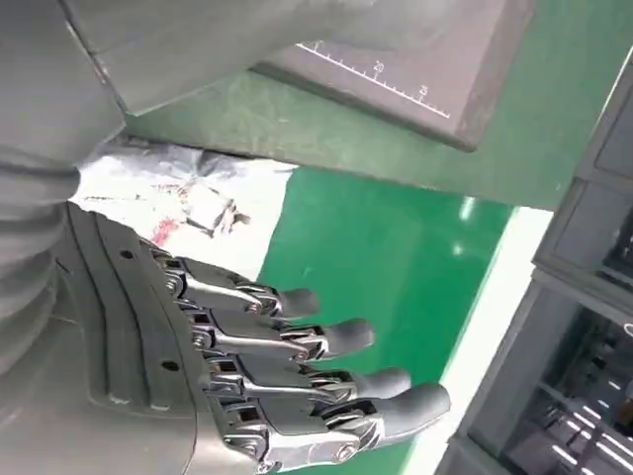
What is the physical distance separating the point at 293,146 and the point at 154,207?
3.71 inches

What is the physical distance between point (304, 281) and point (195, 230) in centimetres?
13.0

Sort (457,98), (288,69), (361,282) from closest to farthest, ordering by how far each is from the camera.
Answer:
(288,69), (457,98), (361,282)

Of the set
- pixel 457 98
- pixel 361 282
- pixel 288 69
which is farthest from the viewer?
pixel 361 282

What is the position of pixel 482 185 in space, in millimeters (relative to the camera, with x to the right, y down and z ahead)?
(177, -56, 444)

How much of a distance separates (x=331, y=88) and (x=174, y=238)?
140 mm

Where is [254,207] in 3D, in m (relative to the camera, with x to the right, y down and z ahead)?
(-0.044, -0.022, 0.320)

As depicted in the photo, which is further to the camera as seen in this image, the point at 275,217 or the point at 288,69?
the point at 275,217

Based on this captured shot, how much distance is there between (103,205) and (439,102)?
0.227m

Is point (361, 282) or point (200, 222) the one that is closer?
point (200, 222)

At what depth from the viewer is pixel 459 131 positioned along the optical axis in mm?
328

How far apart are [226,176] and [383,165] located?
127 millimetres

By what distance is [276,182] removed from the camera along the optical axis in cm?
31.7

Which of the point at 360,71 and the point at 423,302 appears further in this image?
the point at 423,302

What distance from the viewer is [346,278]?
43.8cm

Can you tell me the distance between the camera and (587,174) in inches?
79.05

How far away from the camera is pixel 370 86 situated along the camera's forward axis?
0.257 metres

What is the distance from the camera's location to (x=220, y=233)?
309 millimetres

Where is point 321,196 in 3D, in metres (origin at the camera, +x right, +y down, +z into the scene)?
(0.005, -0.034, 0.363)

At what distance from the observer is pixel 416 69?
0.274 meters

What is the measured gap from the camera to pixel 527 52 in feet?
1.298

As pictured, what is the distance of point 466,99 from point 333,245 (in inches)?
6.78

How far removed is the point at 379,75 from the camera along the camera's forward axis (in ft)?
0.845
